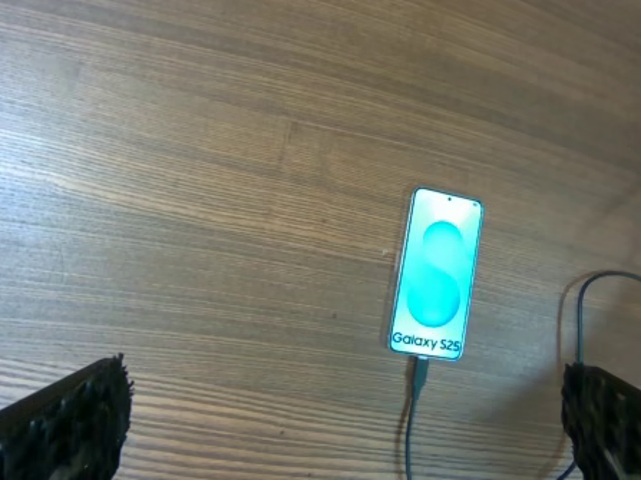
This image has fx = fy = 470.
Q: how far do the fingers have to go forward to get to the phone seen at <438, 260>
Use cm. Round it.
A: Looking down the gripper's axis, the fingertips are behind the phone seen at <438, 260> by 29cm.
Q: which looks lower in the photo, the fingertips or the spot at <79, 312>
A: The fingertips are lower in the photo.
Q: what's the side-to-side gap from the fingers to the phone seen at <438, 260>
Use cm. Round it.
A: Compared with the fingertips, the phone seen at <438, 260> sits off to the side by 7cm right.
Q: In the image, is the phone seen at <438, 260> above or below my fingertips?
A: The phone seen at <438, 260> appears above the fingertips in the image.
